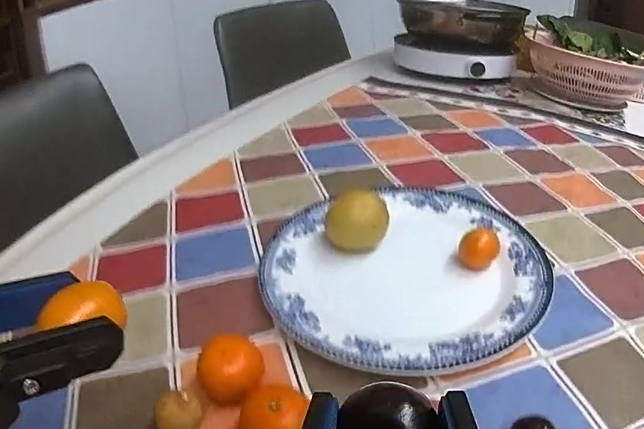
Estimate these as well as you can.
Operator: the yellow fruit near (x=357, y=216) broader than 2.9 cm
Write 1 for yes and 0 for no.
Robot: 1
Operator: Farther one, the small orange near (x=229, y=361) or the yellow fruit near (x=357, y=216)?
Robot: the yellow fruit
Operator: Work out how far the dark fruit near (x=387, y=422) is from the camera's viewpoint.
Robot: about 11.4 cm
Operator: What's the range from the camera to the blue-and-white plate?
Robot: about 32.0 cm
